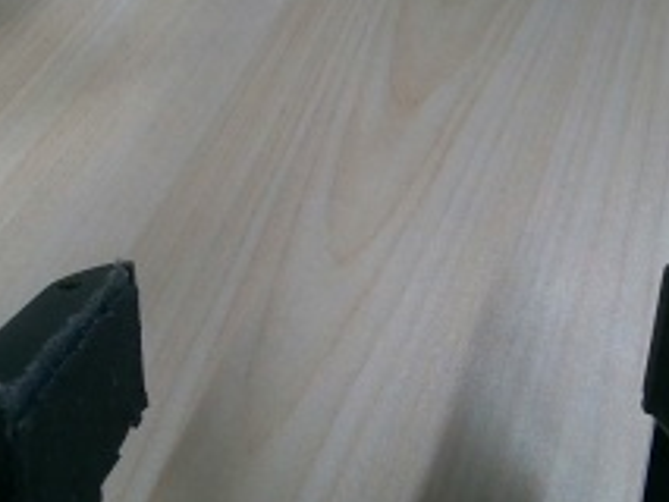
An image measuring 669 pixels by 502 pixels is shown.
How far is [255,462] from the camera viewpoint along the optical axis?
0.396 feet

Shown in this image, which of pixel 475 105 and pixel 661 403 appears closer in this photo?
pixel 661 403

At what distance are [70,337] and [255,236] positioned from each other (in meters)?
0.069

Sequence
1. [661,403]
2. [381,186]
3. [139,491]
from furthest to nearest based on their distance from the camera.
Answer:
[381,186] → [139,491] → [661,403]

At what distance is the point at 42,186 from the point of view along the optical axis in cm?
14.1

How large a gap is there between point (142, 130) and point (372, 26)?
2.50 inches

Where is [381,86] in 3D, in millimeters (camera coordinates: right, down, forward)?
(11, -39, 163)

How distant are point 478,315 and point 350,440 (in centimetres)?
3.7

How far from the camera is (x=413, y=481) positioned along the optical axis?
0.402 ft

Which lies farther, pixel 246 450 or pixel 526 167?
pixel 526 167

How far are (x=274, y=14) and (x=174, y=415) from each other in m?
0.101

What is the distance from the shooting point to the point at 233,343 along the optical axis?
13.0cm

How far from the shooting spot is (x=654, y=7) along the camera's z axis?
0.188 meters

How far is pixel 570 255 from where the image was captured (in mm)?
149

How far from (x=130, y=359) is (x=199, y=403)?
0.037m

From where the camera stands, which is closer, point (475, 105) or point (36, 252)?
point (36, 252)

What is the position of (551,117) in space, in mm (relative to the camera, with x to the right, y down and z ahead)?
(53, -32, 166)

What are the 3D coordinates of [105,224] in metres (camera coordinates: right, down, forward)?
(-0.046, -0.005, 0.138)

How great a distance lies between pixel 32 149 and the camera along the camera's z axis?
0.144 meters

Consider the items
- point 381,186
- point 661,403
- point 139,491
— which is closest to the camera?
point 661,403

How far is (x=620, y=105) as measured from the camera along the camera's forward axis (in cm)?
17.0

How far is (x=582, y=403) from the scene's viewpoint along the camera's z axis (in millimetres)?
133

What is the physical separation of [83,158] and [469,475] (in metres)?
0.101
